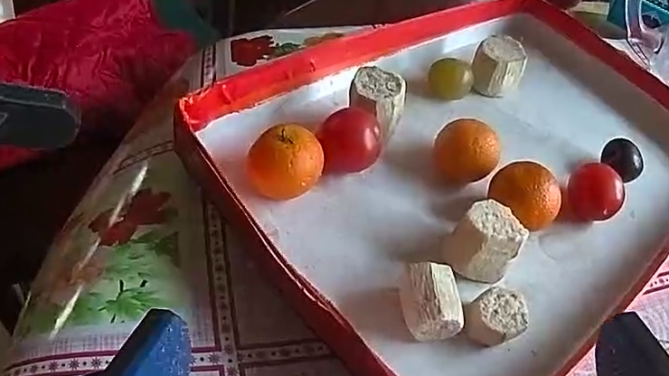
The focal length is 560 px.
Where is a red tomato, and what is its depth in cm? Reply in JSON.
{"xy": [353, 133], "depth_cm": 26.2}
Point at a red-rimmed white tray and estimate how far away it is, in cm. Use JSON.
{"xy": [332, 248], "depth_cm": 24.5}
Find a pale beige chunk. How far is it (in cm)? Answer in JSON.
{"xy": [488, 239], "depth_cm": 22.8}
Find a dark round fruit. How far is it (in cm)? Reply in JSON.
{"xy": [618, 154], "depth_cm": 30.9}
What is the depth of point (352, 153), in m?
0.262
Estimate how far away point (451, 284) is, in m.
0.217
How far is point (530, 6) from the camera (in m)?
0.419
